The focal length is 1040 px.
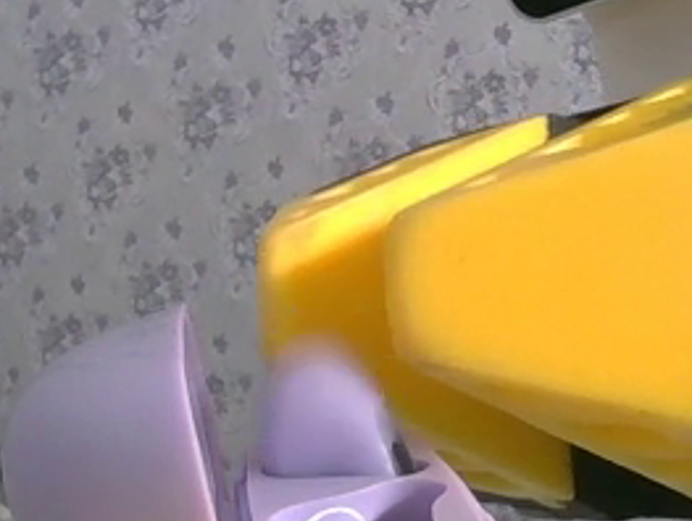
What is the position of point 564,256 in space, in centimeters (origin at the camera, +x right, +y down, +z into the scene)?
(2.1, 0.0, 10.1)

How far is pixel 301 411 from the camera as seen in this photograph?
99 mm

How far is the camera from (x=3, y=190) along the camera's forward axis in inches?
29.84

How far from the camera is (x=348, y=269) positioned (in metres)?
0.12

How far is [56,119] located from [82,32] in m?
0.06

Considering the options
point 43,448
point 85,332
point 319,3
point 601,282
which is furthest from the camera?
point 85,332

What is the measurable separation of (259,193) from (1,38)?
0.22 meters

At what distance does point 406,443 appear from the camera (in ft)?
0.33

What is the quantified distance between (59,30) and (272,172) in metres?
0.18

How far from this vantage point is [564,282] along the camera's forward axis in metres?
0.10

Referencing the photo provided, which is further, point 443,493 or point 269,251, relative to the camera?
point 269,251

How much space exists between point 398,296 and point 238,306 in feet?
2.04

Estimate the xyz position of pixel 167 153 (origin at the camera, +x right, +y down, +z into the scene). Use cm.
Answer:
(-12.4, -7.4, 72.1)

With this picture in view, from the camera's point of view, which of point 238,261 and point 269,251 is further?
point 238,261

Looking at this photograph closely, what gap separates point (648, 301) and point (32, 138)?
27.62 inches

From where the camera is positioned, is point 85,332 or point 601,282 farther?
point 85,332

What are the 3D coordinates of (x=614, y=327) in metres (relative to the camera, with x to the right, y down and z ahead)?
(0.026, 0.007, 0.100)

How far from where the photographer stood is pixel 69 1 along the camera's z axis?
2.382 feet

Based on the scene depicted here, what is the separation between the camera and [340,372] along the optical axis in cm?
10.4

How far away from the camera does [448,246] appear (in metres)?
0.10

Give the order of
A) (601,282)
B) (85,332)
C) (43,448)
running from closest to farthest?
(43,448) → (601,282) → (85,332)

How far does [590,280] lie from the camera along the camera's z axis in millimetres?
100

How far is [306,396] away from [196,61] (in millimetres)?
632
